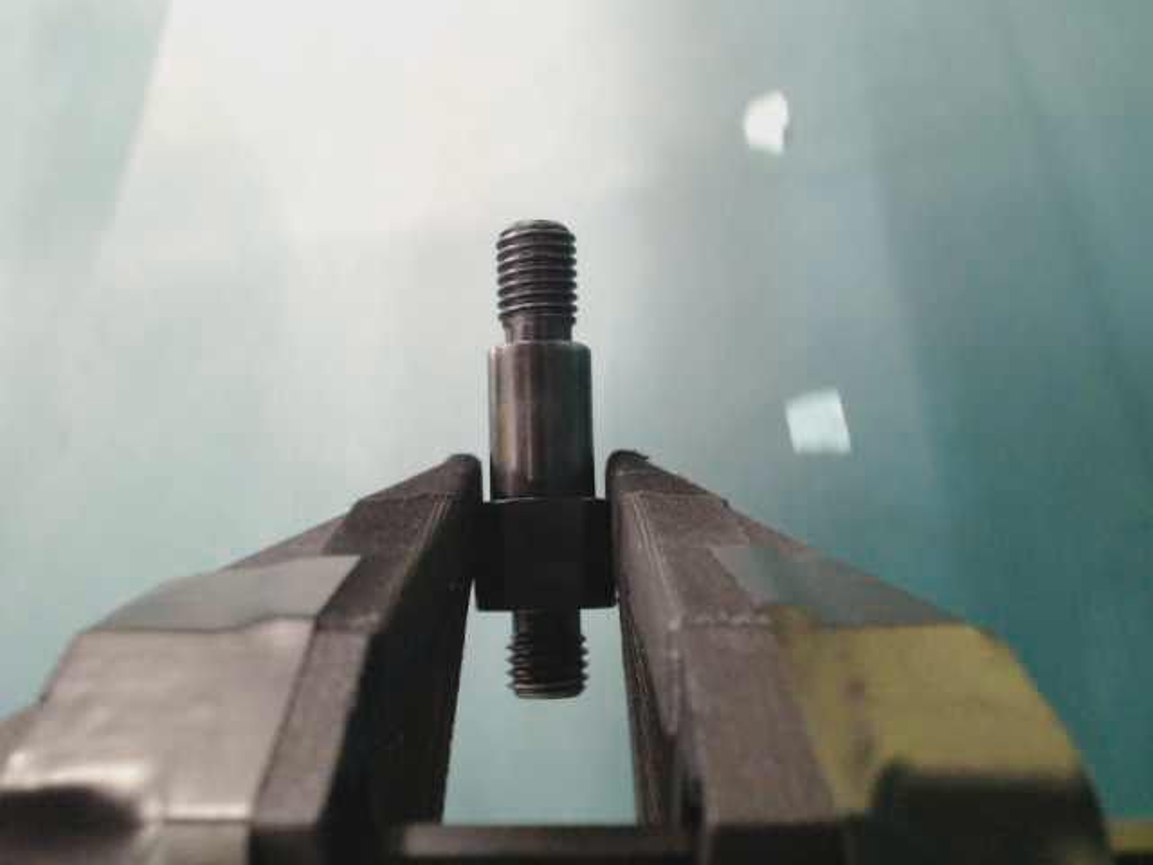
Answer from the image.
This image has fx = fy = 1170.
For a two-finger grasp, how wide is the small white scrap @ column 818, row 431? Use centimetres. 1.1
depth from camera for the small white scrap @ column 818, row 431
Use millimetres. 237
